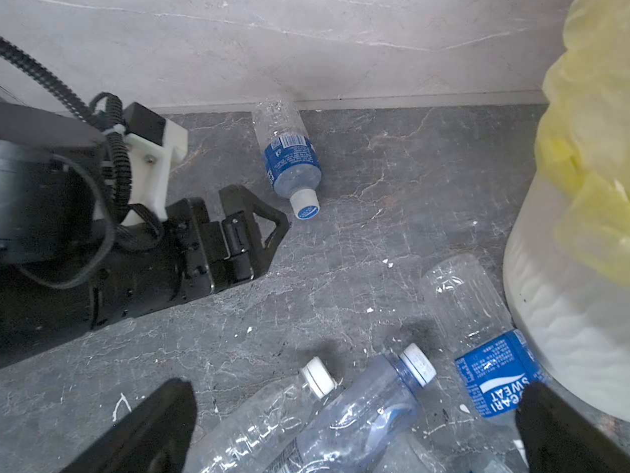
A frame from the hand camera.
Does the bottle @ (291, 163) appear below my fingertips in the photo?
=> no
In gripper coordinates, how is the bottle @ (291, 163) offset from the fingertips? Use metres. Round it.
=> 0.07 left, 0.05 down, 0.30 forward
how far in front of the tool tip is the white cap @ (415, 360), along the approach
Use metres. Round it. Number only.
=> 0.15
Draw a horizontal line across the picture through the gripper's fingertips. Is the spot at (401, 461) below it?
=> yes
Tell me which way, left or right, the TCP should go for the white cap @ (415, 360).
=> right
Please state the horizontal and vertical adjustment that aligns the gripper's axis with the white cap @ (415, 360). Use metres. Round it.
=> 0.06 right, 0.16 down
